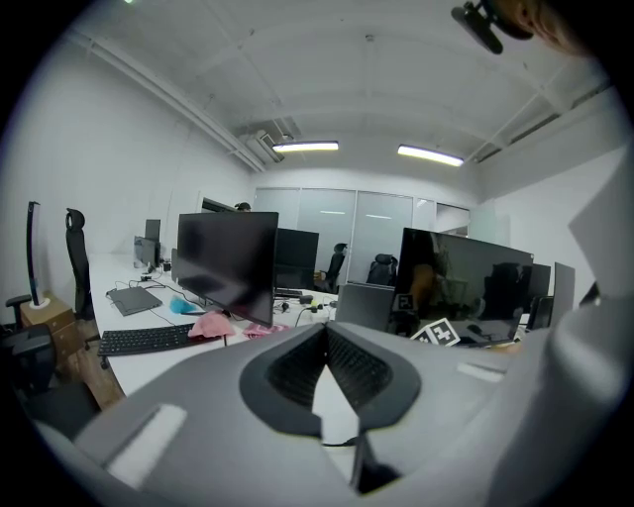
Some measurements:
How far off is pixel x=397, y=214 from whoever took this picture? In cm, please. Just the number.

268.9

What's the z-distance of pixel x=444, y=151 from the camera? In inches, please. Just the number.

92.2

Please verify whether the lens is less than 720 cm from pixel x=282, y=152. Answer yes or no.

Yes.

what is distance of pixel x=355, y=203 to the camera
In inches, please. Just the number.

111.6

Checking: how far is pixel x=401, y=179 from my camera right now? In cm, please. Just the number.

265.0

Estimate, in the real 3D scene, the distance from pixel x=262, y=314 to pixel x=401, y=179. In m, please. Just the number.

3.319

